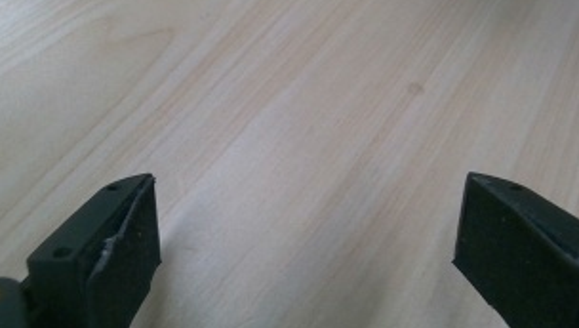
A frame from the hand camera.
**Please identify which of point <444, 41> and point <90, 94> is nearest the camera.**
point <90, 94>

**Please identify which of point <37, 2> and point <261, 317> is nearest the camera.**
point <261, 317>

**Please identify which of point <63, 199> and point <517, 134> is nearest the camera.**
point <63, 199>

